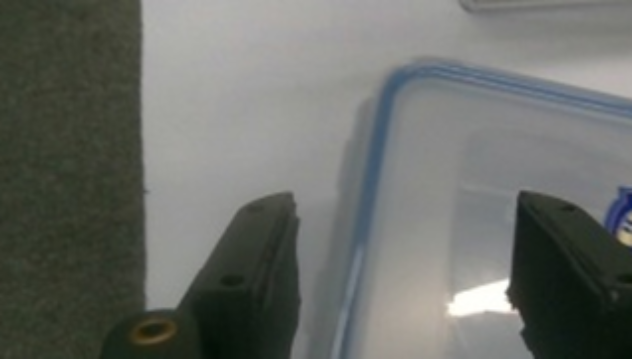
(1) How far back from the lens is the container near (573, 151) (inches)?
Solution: Roughly 9.4 inches from the viewpoint.
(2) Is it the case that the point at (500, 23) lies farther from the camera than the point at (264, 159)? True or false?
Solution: True
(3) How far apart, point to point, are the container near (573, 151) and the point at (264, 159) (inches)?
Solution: 5.4 inches
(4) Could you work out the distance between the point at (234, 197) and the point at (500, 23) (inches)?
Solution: Roughly 6.3 inches in a straight line.
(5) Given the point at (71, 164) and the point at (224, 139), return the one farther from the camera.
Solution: The point at (71, 164) is farther.
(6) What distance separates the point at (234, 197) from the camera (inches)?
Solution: It's roughly 9.1 inches from the lens.
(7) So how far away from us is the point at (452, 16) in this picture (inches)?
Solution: That's 10.8 inches.
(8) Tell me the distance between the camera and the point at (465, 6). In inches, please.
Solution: About 10.9 inches.
